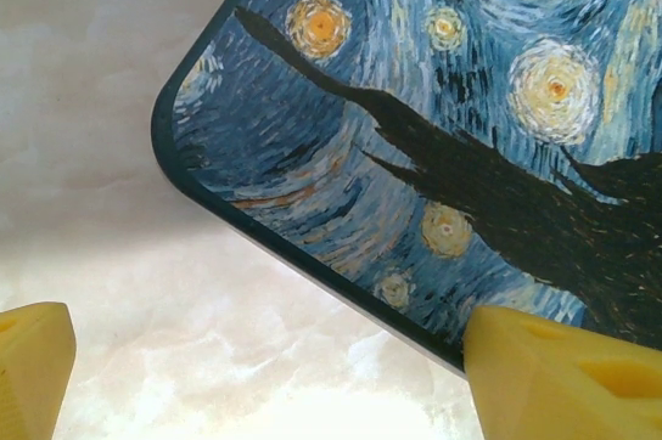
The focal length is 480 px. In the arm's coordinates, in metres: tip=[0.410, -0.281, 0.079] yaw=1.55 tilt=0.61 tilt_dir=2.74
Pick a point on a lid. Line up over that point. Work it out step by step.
Lid: pixel (467, 105)
Spot straight below the gripper: (218, 281)
Error right in the picture ~ 0.072 m
Error up in the picture ~ 0.056 m
Picture right, in the arm's axes = (cos(yaw), sin(yaw)) = (cos(1.55), sin(1.55)) = (0.021, 1.000)
Picture up, in the arm's axes = (-sin(yaw), cos(yaw)) = (-1.000, 0.021)
Move = error right * picture right + error up * picture up = 0.072 * (0.021, 1.000) + 0.056 * (-1.000, 0.021) = (-0.054, 0.073) m
Target = tip + move = (0.410, -0.281) + (-0.054, 0.073) = (0.356, -0.208) m
Distance to move = sqrt((-0.054)**2 + 0.073**2) = 0.091 m
Lined up before moving (within 0.02 m)? 0.091 >= 0.02, so no
